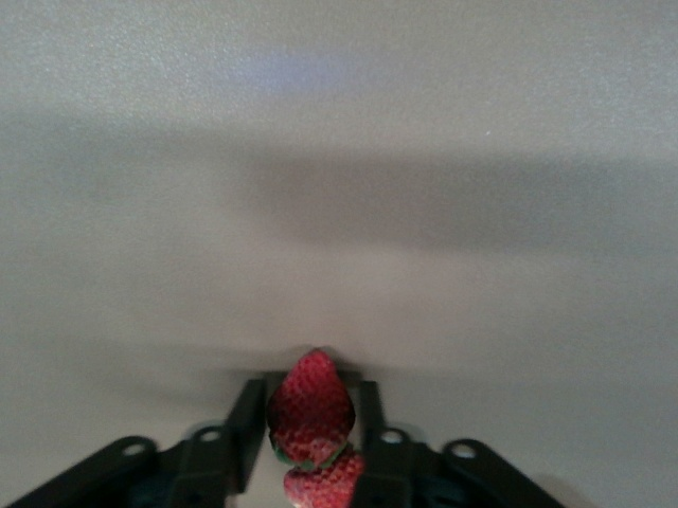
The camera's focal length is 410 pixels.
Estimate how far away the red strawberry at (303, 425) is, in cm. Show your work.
Real span ≈ 3.4 cm
Opposite edges: (280, 457), (339, 378)
Span in pixels = √((339 − 280)² + (457 − 378)²) = 99 px
Depth = focal length × real span / span in pixels = 410 × 3.4 / 99 = 14.1 cm
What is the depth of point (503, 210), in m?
0.14
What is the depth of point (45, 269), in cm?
14.7
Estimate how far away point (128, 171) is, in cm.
13.6
